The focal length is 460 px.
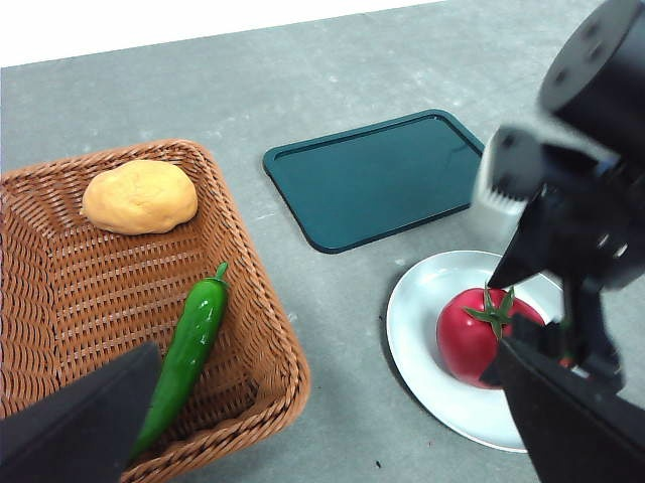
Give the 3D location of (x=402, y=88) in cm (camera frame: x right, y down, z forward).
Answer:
(10.6, -22.7, 67.3)

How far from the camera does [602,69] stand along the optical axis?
0.182m

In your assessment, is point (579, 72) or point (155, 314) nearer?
point (579, 72)

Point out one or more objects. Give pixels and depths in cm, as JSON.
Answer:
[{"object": "green pepper", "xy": [186, 347], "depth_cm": 33.8}, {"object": "tomato", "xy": [474, 337], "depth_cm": 34.6}, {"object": "plate", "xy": [413, 323], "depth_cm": 41.0}, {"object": "basket", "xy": [272, 343], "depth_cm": 32.9}]

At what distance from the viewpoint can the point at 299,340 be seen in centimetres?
39.4

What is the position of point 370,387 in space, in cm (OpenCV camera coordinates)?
(3.3, 11.9, 37.4)

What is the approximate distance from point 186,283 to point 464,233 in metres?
0.289

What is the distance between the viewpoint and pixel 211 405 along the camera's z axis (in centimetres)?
34.2

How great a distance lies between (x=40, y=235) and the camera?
0.416 metres

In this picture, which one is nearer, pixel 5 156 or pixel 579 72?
pixel 579 72

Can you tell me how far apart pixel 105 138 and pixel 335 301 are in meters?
0.339

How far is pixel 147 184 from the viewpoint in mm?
394

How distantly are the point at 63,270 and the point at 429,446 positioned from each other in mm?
340

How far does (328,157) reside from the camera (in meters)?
0.548

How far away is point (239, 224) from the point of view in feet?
1.267

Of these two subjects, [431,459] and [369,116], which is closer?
[431,459]

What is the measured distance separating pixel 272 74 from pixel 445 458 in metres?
0.539

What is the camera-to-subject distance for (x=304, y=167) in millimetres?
532
